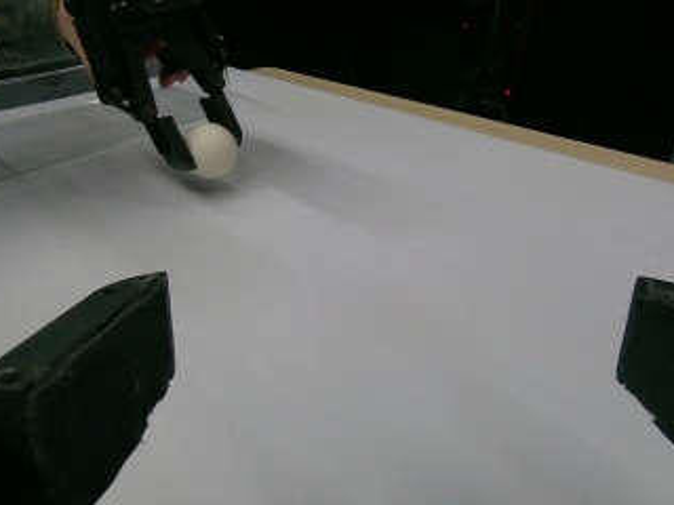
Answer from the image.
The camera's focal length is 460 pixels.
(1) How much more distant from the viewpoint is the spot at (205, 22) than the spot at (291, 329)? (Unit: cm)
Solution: 9.1 cm
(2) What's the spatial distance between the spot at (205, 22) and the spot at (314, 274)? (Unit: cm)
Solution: 20.2 cm
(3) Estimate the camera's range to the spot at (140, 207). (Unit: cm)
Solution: 34.8 cm
